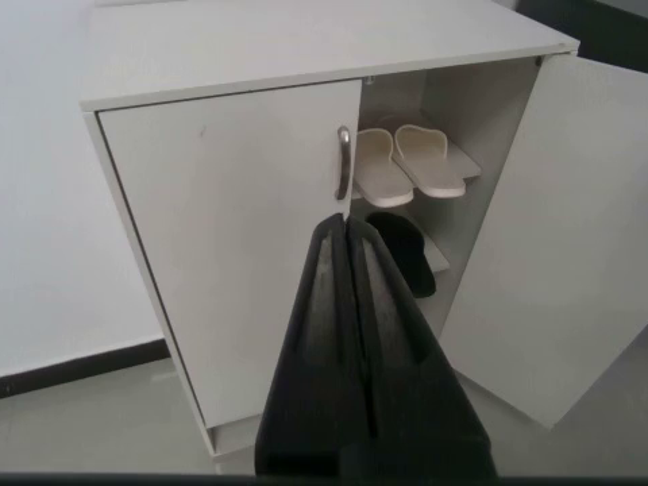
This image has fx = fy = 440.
**Question:** Locate the cream slippers with one point.
**Answer:** (x=415, y=159)

**Question:** How far from the camera would you say the surface at (x=203, y=257) is? Answer in a sentence.
**Answer:** In camera coordinates, the surface at (x=203, y=257) has a depth of 47.8 cm.

